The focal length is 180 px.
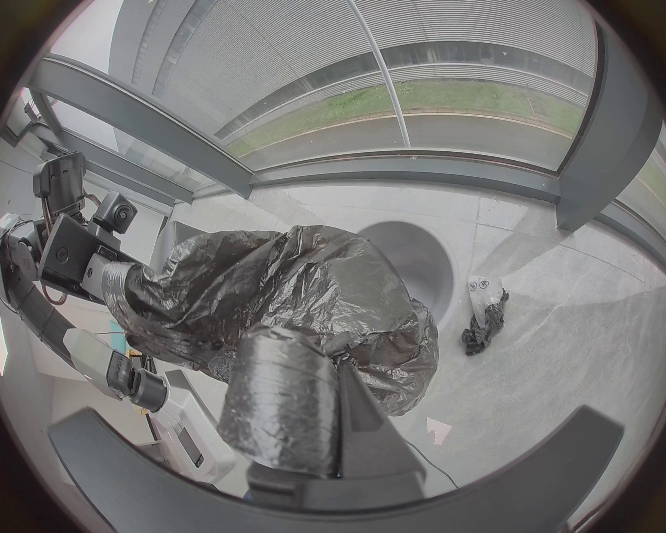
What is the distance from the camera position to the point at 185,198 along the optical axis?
1.62 metres

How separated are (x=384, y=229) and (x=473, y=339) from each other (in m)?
0.33

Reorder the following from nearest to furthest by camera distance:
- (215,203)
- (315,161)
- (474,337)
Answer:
(474,337)
(315,161)
(215,203)

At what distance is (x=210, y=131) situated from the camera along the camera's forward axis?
0.60m

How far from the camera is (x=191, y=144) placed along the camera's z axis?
601mm

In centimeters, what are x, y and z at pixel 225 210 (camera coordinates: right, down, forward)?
(-75.2, -40.7, 111.7)

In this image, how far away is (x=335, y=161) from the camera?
647 mm

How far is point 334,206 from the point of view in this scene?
2.160ft

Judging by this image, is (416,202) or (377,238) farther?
(416,202)

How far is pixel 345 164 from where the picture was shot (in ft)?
2.03

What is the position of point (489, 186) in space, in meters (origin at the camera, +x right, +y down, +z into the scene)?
(0.455, -0.235, 0.385)

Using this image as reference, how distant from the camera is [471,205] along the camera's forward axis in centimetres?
42.3

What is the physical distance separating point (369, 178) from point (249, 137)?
1.809 ft

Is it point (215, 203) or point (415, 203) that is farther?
point (215, 203)

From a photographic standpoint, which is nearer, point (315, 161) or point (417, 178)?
point (417, 178)

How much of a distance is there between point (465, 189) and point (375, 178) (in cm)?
30.1

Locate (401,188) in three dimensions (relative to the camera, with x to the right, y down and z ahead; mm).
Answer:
(225, -260, 540)

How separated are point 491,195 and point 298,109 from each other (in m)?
0.65

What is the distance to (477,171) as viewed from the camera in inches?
15.04

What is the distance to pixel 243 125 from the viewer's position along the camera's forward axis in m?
0.56

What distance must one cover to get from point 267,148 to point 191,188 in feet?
5.11

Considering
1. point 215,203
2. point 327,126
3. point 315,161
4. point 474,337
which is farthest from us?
point 215,203

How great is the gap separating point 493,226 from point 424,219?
203 millimetres
